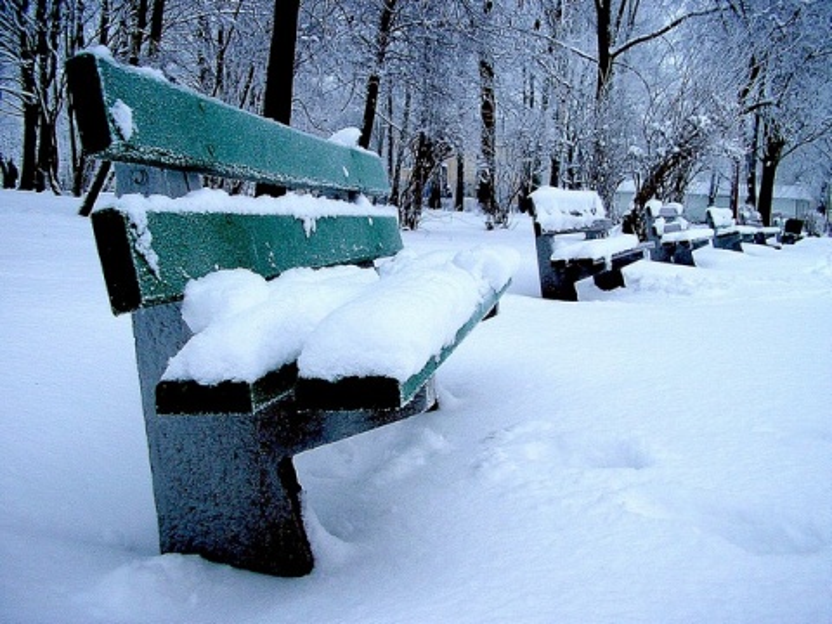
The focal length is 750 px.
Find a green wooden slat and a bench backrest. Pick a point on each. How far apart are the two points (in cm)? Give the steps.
Green wooden slat: pixel (207, 132), depth: about 148.1 cm
Bench backrest: pixel (203, 215), depth: about 135.5 cm
Difference across the image: about 18.2 cm
Depth difference = 148.1 - 135.5 = 12.6 cm
Distance = sqrt(difference across the image^2 + depth difference^2) = sqrt(18.2^2 + 12.6^2) = 22.1 cm
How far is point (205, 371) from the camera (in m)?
1.065
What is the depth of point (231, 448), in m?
1.358
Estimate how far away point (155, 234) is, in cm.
120.6
